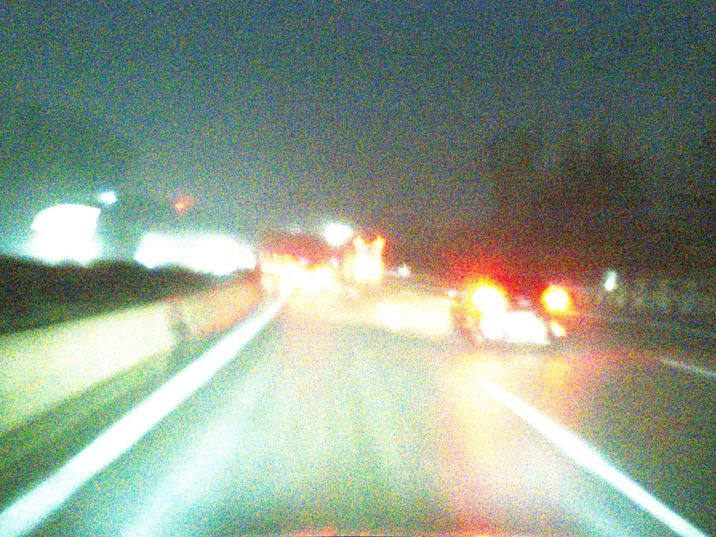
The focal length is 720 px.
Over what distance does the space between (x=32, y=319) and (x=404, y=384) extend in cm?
455

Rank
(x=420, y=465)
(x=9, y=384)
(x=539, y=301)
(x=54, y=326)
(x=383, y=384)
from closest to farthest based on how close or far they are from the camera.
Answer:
(x=420, y=465)
(x=9, y=384)
(x=54, y=326)
(x=383, y=384)
(x=539, y=301)

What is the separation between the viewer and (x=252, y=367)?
11025mm

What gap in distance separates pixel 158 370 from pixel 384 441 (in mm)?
5161

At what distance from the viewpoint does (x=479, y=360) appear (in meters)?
12.1

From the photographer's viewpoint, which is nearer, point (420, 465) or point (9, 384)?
point (420, 465)

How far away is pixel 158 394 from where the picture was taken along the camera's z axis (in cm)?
836

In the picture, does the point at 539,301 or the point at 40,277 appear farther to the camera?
the point at 539,301

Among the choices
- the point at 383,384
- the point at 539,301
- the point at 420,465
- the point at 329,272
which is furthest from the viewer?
the point at 329,272

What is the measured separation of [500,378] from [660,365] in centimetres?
318

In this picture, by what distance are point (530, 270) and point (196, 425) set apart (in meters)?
7.38

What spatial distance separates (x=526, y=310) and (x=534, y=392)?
3.59m

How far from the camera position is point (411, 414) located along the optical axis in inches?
297

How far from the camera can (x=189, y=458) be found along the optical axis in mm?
5656

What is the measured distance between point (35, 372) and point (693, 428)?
6652mm

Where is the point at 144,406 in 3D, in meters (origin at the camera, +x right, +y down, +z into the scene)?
(-2.26, 1.39, 7.61)

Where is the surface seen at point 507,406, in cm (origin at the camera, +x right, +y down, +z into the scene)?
(166, 146, 804)

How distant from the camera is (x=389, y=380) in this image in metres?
9.56

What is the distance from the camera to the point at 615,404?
8.06 metres

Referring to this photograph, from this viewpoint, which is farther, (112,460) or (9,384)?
(9,384)

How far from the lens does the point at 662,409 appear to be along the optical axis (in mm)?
7710

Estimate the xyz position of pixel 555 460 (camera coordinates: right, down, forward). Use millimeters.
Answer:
(1621, 1498, 5954)

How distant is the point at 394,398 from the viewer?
8276 millimetres
